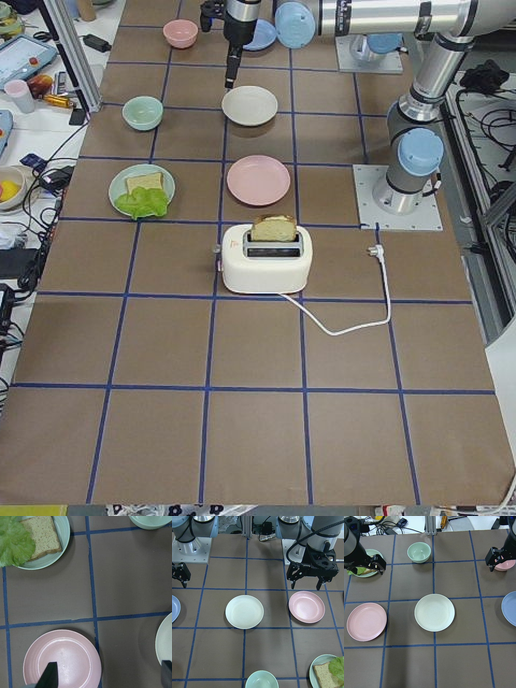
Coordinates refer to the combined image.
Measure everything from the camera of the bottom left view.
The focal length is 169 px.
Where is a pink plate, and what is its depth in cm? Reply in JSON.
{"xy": [62, 660], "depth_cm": 46.0}
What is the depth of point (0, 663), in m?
0.465
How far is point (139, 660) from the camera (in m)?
0.453
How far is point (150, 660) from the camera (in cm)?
45.2
